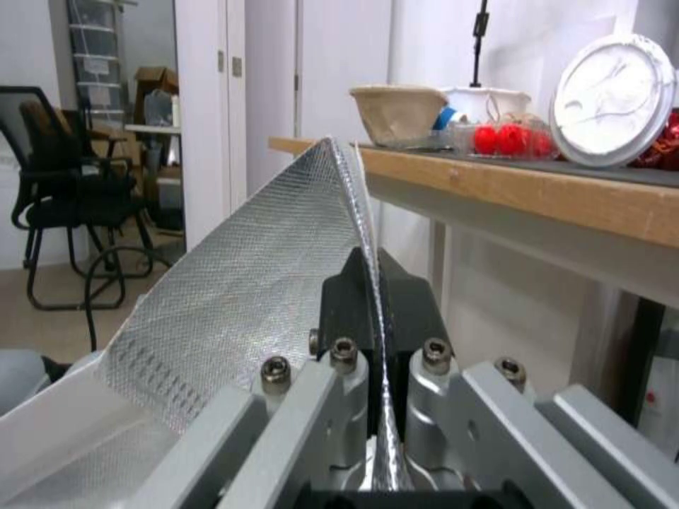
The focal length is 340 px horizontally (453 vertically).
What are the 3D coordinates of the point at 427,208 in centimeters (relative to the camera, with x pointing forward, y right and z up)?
(45.8, 11.3, 4.6)

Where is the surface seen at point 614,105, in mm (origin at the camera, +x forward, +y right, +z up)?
(290, 232, 96)

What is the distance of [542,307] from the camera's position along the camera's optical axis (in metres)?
0.949

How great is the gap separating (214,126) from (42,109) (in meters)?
1.290

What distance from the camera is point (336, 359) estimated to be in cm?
9.2

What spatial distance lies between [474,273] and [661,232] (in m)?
1.012

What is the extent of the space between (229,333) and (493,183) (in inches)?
8.54

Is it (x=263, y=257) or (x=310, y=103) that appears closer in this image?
(x=263, y=257)

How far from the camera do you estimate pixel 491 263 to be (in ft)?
3.565

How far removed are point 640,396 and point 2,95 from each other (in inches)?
96.42

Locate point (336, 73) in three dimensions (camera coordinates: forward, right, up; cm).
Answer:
(137.0, -2.3, 54.1)

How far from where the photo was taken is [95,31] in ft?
8.796

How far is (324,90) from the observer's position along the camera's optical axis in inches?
53.45

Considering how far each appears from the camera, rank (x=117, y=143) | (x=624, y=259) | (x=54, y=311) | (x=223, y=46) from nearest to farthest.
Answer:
(x=624, y=259)
(x=223, y=46)
(x=54, y=311)
(x=117, y=143)

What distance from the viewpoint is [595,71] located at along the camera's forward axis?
300 millimetres

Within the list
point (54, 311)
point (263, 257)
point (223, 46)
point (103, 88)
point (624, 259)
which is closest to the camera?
point (263, 257)

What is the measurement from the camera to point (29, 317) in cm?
149.1

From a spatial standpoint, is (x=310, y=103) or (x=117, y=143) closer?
(x=310, y=103)

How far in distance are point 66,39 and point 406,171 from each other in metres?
3.192

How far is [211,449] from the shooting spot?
66 millimetres

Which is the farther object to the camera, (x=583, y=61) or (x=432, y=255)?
(x=432, y=255)

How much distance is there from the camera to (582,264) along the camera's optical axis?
0.985ft

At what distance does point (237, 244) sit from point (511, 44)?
1.064 metres
